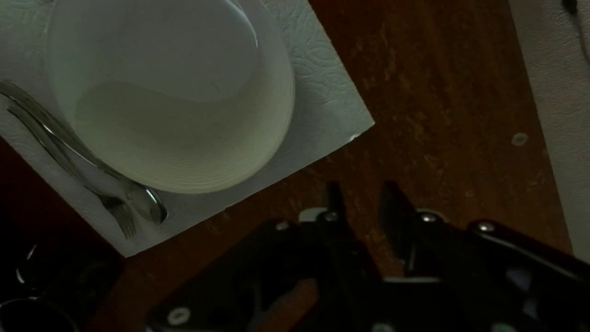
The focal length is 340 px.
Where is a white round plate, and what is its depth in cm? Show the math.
Location: (171, 70)
Opposite edges: (55, 96), (294, 96)
Span in pixels = 294 - 55 = 239 px
True span ≈ 21.6 cm
Depth = focal length × true span / span in pixels = 340 × 21.6 / 239 = 30.7 cm
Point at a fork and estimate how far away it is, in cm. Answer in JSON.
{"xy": [115, 205], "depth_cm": 38.7}
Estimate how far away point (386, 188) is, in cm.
15.6
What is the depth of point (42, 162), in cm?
36.9
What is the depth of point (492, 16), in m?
0.30
